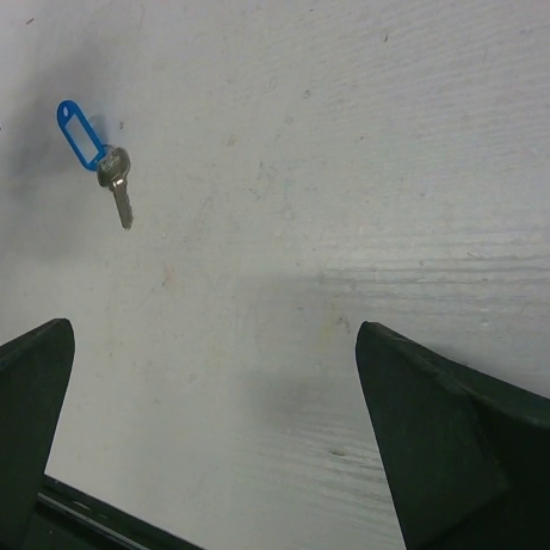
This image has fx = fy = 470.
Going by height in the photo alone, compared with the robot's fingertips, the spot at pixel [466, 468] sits lower.
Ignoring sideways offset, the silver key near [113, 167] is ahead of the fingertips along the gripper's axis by 15.1 centimetres.
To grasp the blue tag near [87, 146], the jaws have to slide left.
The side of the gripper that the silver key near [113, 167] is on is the left.
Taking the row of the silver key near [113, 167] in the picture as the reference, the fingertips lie below it.
